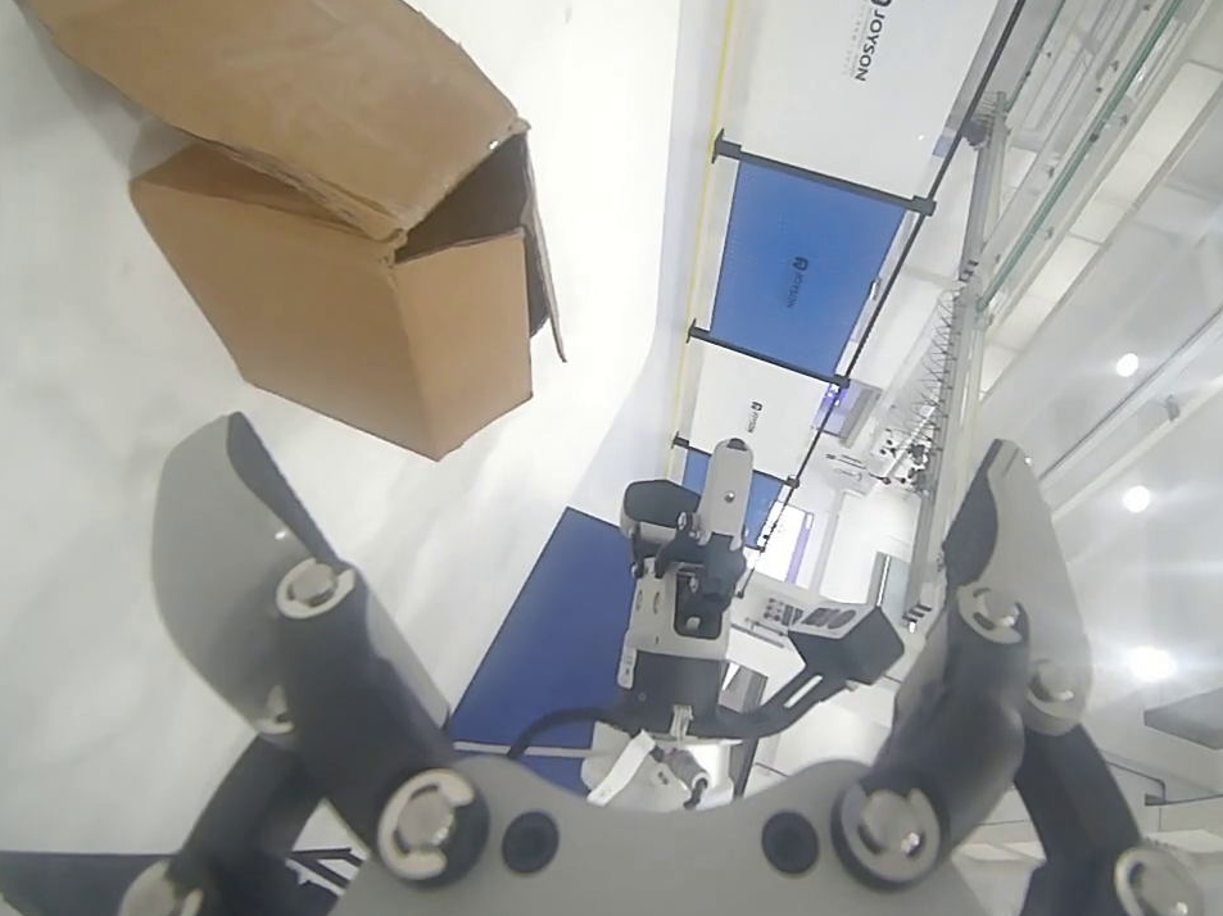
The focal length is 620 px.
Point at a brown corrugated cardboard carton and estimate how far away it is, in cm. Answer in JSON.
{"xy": [362, 255], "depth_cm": 14.8}
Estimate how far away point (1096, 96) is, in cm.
454.6
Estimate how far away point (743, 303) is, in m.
3.928
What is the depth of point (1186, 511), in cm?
457.9
